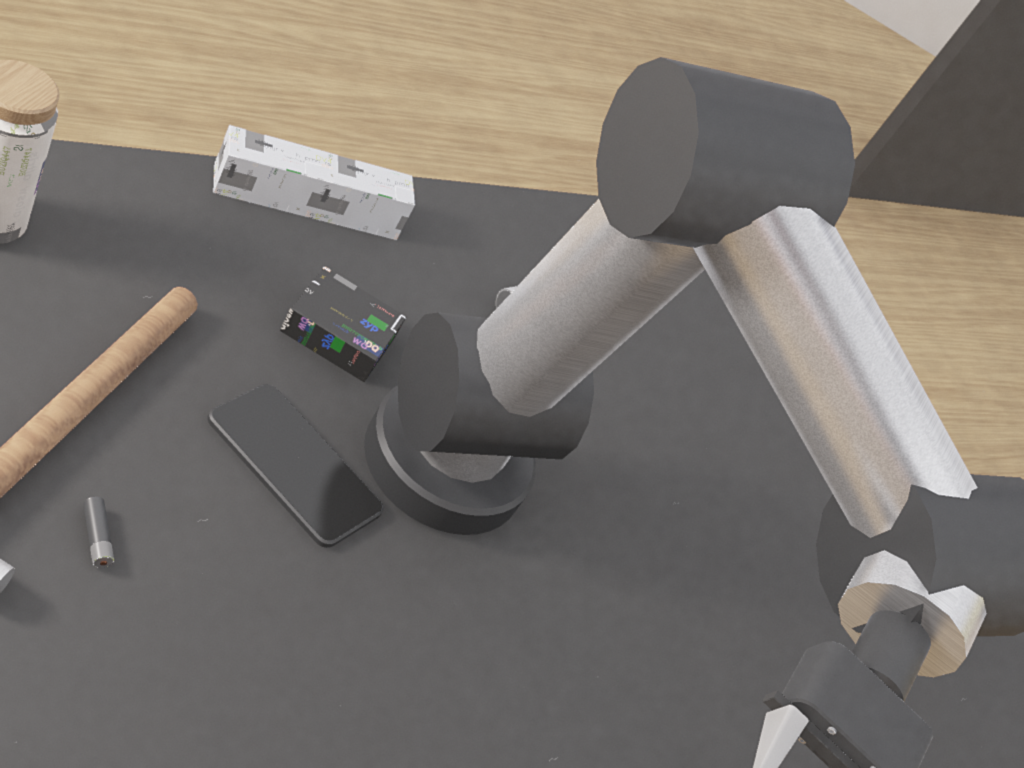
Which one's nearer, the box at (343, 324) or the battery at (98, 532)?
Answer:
the battery
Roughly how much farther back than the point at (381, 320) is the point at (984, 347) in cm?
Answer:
172.8 cm
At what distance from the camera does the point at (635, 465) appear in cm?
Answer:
128.7 cm
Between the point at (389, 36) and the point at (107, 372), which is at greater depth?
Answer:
the point at (389, 36)
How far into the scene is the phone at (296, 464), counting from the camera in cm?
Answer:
110.9 cm
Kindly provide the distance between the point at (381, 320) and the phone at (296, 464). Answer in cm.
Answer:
17.1 cm
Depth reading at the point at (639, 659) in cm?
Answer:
114.2 cm
